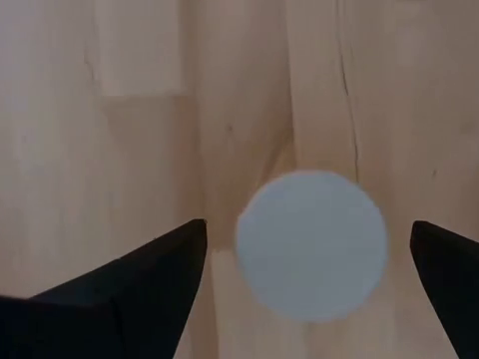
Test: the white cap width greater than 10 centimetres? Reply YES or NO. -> NO
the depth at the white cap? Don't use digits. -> ten centimetres
